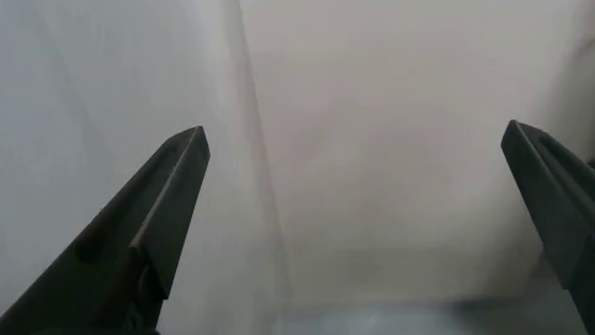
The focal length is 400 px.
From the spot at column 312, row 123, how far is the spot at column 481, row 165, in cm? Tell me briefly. About 21.8 centimeters apart.
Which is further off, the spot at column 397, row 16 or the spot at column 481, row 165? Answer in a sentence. The spot at column 481, row 165 is the more distant one.
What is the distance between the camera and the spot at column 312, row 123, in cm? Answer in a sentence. I'd estimate 45.2 centimeters.
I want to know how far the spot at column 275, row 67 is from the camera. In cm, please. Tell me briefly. Roughly 40.7 centimeters.
